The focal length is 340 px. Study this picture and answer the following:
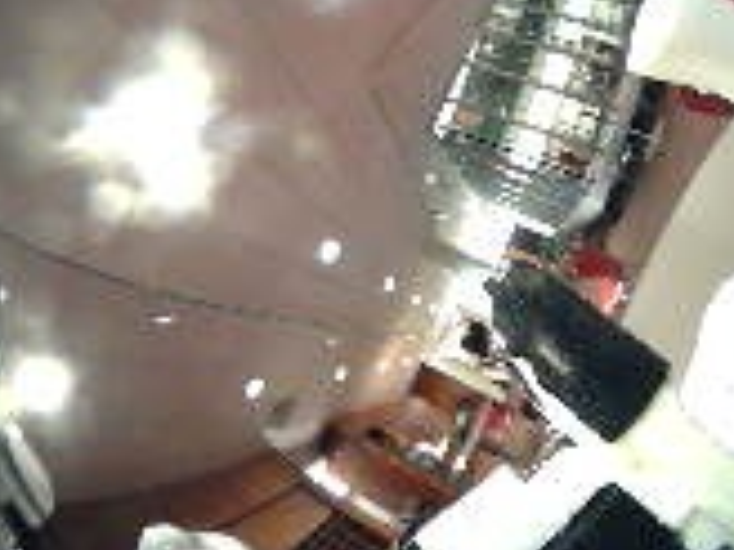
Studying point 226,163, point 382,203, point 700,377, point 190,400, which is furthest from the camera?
point 382,203

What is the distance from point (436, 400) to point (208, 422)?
4.222 m

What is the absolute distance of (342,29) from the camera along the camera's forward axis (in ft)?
7.529

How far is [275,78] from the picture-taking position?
2.174m

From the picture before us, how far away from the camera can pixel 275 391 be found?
4.314 m

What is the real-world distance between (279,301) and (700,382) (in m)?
3.551

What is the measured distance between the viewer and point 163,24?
4.627 ft

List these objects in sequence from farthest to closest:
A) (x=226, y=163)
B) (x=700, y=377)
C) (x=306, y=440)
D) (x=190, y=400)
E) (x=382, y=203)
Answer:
(x=306, y=440), (x=382, y=203), (x=190, y=400), (x=226, y=163), (x=700, y=377)

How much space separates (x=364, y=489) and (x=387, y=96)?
5.529 m

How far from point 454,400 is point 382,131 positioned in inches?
197.80

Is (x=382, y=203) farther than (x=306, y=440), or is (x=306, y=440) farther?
(x=306, y=440)

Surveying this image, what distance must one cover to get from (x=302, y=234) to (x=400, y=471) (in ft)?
13.907

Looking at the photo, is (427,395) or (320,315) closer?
(320,315)

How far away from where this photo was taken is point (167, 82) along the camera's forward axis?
1650 mm

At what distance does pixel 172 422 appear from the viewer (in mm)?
3120

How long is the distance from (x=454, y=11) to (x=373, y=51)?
1458 millimetres

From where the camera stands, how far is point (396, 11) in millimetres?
2557

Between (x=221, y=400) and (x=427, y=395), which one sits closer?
(x=221, y=400)

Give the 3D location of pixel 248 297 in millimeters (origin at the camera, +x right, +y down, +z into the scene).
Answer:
(-1083, 229, 3198)

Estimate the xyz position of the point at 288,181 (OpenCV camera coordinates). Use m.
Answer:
(-0.679, -0.761, 2.846)

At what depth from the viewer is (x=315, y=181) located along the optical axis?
3.088 m

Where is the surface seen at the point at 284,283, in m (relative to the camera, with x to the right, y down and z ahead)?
(-0.824, 0.104, 3.507)

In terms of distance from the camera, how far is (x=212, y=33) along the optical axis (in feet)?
5.414
